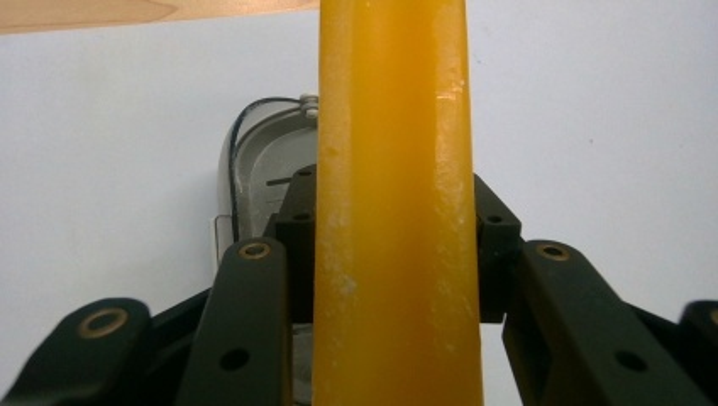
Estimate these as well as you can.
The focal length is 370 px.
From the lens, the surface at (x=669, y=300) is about 24.0 centimetres away.
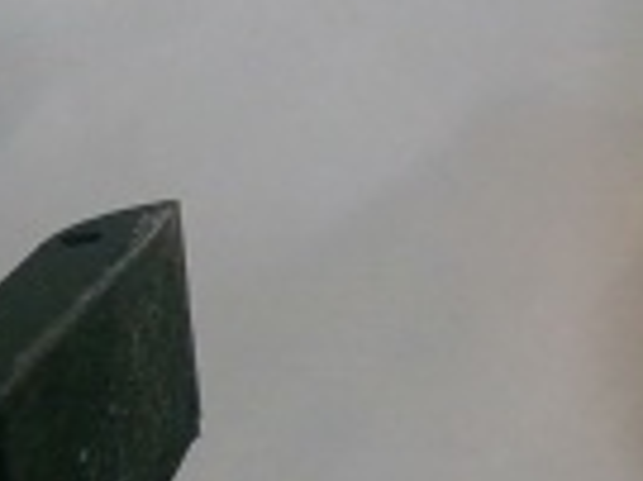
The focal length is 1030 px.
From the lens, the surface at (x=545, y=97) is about 24.9 centimetres away.
